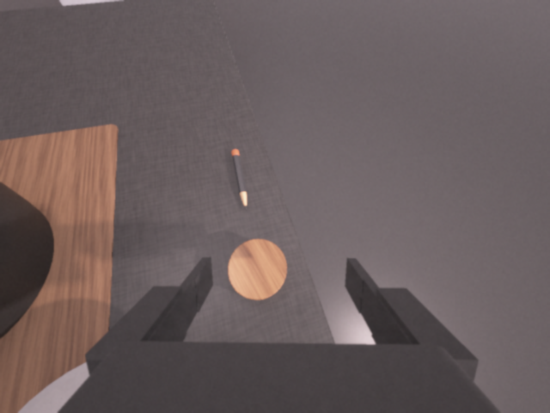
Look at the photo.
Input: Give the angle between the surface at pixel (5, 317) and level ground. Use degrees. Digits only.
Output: 77
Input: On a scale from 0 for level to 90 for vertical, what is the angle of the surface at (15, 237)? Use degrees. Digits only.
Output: 82
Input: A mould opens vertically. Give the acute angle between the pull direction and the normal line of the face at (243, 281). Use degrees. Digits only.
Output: 0
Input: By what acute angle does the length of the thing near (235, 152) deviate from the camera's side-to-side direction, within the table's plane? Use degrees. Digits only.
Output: 77
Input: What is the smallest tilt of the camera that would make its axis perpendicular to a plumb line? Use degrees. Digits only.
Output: 66
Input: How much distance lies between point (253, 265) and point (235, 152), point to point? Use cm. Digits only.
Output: 15.4
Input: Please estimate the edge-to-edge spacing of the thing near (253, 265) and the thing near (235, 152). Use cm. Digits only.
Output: 4.3
